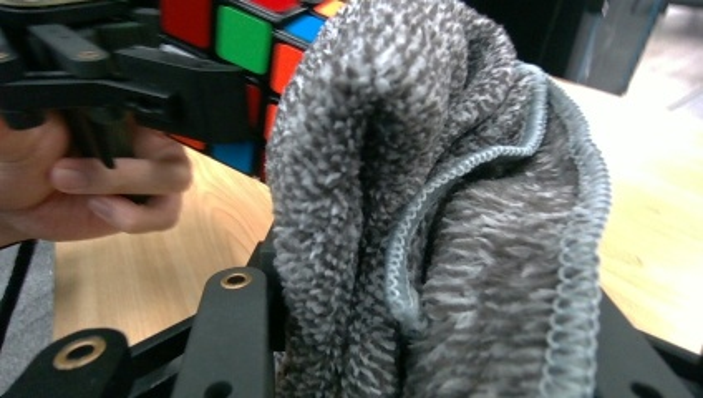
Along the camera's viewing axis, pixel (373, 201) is 7.3 cm out.
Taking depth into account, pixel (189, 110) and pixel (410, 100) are 7.2 cm apart.
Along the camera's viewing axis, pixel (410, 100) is 6.0 cm out.
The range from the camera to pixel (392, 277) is 7.0 cm.
